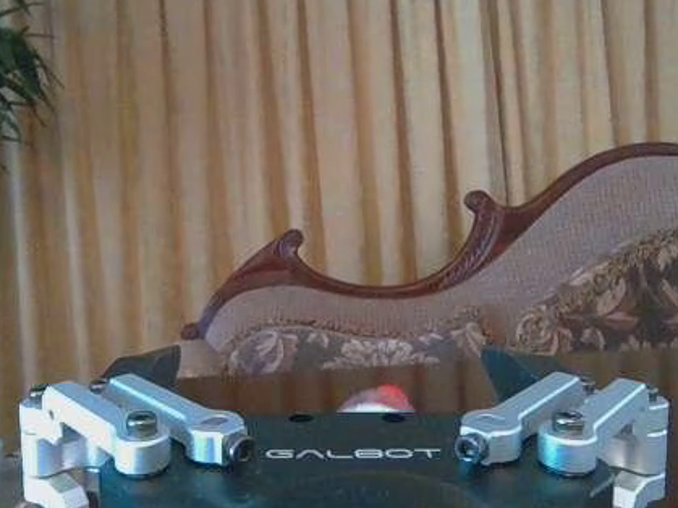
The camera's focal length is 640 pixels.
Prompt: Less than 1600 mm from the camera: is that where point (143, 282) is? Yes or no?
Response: no

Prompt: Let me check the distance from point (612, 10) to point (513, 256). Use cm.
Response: 117.7 cm

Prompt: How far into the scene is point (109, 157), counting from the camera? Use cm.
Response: 234.2 cm

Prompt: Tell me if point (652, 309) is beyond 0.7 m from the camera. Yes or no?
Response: yes

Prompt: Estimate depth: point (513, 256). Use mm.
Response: 1893 mm

